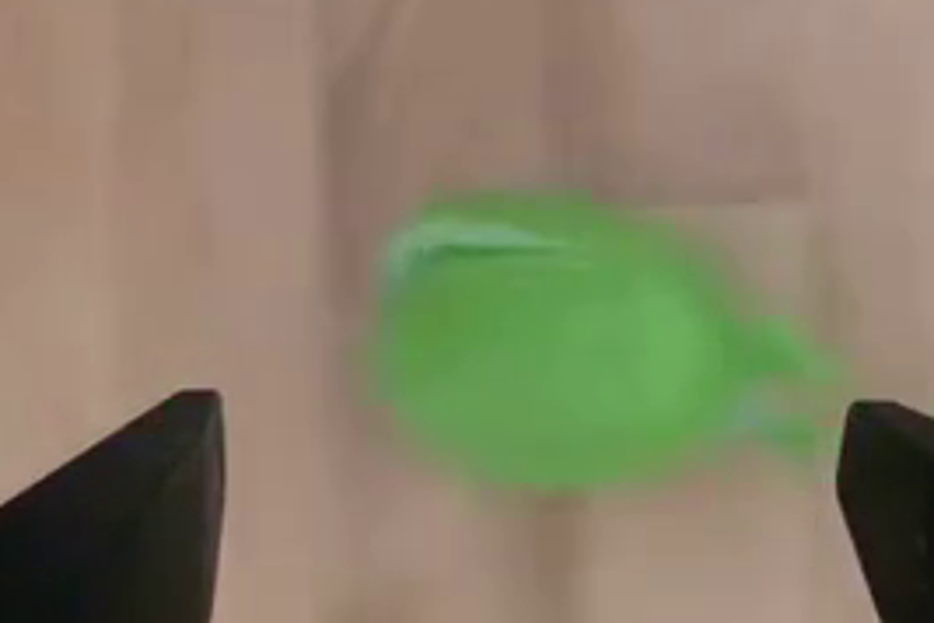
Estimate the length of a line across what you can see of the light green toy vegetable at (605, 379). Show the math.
Actual size ~ 4.6 cm
Edge pixels: (605, 208), (605, 484)
Size in the image = 484 - 208 = 276 px
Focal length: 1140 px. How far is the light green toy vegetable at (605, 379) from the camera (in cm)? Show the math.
Depth = focal length * actual size / size in the image = 1140 * 4.6 / 276 = 19.0 cm
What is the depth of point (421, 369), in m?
0.189
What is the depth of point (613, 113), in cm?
21.9
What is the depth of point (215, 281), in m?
0.239
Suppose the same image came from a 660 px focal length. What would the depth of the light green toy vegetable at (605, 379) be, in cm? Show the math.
Depth = focal length * actual size / size in the image = 660 * 4.6 / 276 = 11.0 cm
